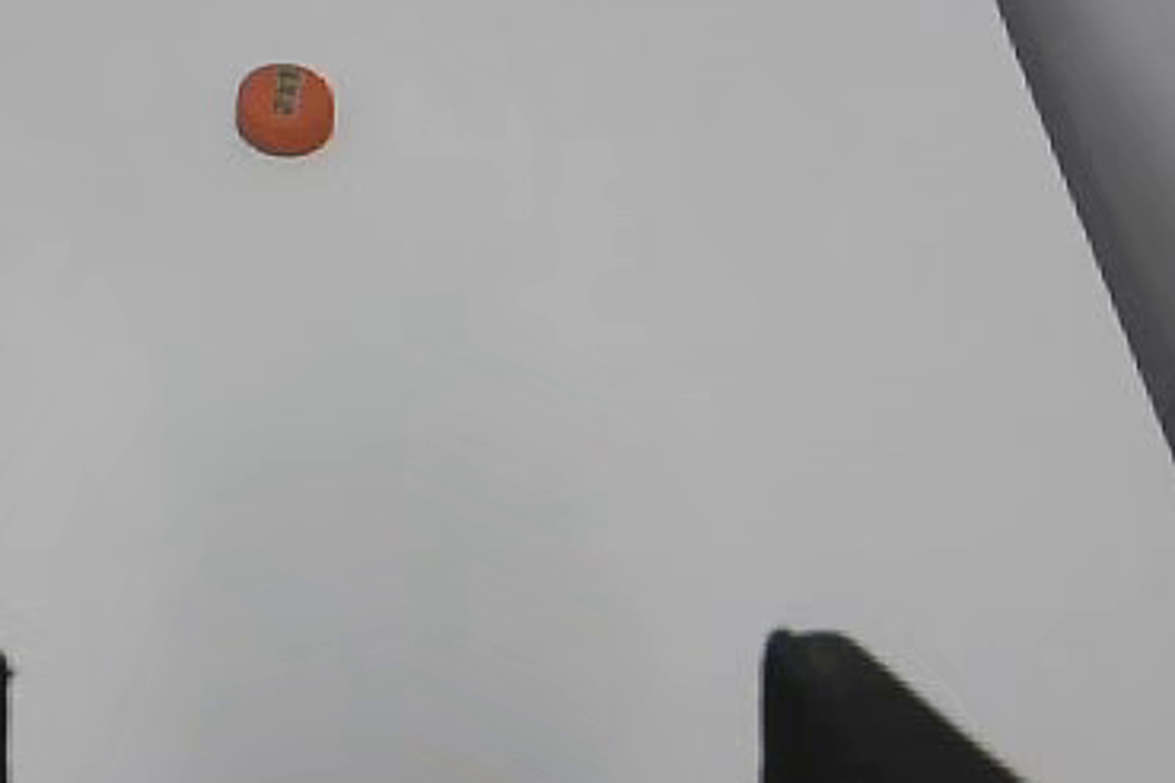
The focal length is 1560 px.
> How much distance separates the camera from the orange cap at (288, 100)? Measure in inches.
17.8 inches.
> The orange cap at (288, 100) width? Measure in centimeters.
2.8 centimeters.
